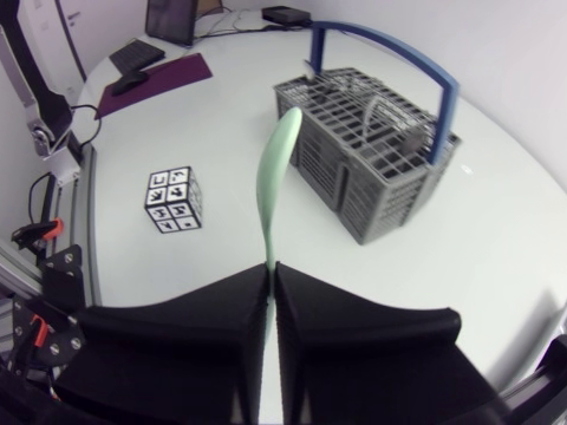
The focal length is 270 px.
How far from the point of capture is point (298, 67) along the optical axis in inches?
24.98

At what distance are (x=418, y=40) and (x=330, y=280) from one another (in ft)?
2.416

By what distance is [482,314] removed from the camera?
0.253m

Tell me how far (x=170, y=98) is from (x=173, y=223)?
0.401 metres

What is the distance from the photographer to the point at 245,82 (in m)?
0.593

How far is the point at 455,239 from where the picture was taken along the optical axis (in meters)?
0.321

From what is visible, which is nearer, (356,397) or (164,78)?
(356,397)

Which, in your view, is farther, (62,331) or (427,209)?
(427,209)

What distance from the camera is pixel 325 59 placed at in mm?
669

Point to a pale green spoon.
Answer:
(277, 165)

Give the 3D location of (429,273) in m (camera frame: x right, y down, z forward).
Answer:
(0.183, 0.078, 0.296)

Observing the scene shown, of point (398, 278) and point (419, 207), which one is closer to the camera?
point (398, 278)

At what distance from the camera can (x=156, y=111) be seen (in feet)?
1.780

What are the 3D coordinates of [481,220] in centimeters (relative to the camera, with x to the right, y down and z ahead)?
(30.9, 1.6, 33.6)

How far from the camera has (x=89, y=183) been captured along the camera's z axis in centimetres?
38.4

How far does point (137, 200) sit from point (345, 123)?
1.080 ft

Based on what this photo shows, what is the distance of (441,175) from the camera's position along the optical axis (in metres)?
0.290

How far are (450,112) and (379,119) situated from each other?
97 mm
